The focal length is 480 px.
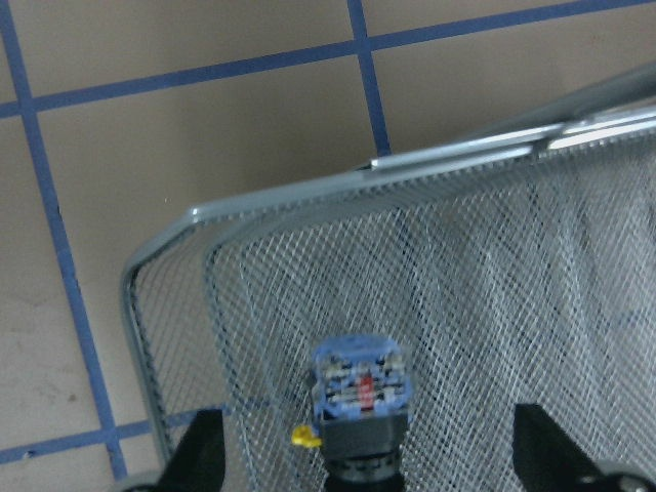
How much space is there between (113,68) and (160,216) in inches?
4.16

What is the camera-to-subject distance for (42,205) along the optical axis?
327 mm

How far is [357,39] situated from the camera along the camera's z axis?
0.335 m

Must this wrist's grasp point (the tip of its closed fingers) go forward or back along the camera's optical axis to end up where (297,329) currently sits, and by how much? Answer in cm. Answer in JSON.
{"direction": "forward", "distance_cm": 17.7}

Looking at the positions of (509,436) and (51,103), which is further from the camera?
(509,436)

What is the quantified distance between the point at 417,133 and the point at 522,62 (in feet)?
0.303

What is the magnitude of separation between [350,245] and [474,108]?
0.134 meters

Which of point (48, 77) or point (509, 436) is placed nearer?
point (48, 77)

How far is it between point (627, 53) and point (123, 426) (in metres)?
0.456

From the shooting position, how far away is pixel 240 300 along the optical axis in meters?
0.339

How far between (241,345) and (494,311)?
18.4 centimetres

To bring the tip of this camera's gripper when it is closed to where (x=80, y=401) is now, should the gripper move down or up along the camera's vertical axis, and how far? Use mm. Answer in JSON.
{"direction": "down", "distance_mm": 52}

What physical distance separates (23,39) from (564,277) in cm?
41.2

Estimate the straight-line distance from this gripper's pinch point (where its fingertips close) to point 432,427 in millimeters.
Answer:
206

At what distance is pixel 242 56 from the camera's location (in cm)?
33.0

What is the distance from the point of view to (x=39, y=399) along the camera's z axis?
33.5 centimetres

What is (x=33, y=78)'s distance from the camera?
32.2 cm

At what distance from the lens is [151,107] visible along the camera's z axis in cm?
32.8

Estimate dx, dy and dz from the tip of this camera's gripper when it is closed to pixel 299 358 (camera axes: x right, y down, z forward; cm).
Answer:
(-3.3, 2.2, 17.8)

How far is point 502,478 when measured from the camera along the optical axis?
34.6 cm

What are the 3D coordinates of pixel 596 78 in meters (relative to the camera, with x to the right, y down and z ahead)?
(0.195, -0.123, 0.348)

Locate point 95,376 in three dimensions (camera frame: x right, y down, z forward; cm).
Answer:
(-16.6, 9.2, 33.7)

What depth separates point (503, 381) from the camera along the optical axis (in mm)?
346

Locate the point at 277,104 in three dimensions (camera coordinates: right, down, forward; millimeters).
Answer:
(-37, -99, 334)
